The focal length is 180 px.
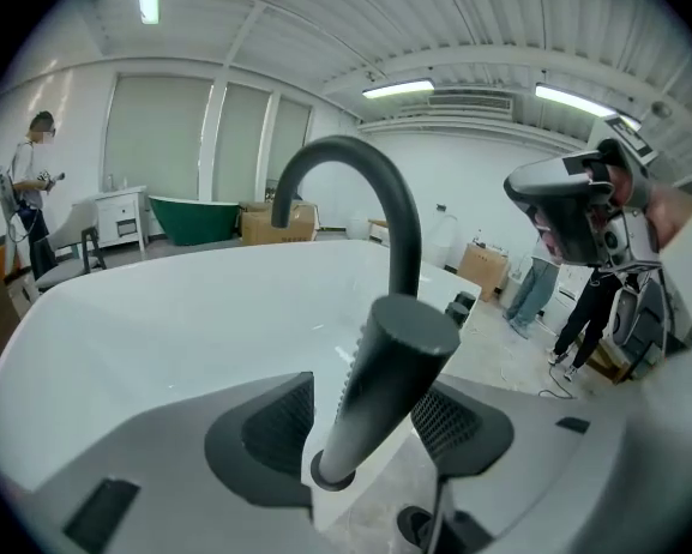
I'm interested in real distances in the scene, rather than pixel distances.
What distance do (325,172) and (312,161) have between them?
4162 millimetres

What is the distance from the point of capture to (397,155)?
350.8 cm

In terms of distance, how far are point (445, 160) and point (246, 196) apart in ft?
12.253

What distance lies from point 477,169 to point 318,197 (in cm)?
319.8

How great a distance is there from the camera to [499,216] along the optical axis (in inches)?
95.24

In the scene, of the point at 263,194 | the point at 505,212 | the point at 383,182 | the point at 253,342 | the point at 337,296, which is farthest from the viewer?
the point at 263,194

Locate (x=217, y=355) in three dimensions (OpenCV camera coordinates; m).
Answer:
(-0.519, 0.307, 0.621)

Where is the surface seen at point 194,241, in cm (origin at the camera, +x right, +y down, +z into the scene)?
(-204.6, -49.2, 210.3)

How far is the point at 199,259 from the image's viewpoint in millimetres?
521

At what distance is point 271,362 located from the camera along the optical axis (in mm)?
778

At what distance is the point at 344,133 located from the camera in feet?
11.609

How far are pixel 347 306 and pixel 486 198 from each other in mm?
3174

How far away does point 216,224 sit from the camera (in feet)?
7.410

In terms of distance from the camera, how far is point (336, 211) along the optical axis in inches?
170.37

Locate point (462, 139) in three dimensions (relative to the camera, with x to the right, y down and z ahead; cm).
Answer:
(206.8, -256.8, 252.6)

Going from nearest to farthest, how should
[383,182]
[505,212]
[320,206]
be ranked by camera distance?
[383,182], [505,212], [320,206]

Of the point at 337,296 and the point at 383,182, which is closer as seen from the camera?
the point at 383,182

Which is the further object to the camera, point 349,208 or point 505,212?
point 349,208

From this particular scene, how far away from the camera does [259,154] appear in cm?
276.9

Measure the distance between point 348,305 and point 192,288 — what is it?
82.4cm

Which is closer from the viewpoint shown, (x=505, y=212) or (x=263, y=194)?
(x=505, y=212)

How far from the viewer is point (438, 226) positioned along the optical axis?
3.006 meters

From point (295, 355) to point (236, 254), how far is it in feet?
1.793
